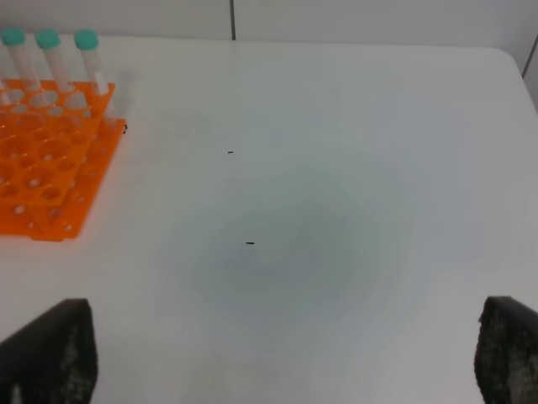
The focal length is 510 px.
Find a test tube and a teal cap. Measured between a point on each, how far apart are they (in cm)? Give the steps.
Test tube: at (47, 38), depth ≈ 47.2 cm
Teal cap: at (87, 41), depth ≈ 47.0 cm
Difference across the image ≈ 3.7 cm
Depth difference = 47.2 - 47.0 = 0.2 cm
Total distance = √(difference across the image² + depth difference²) = √(3.7² + 0.2²) = 3.7 cm
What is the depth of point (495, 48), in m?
0.677
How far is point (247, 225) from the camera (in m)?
0.472
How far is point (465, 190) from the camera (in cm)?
51.0
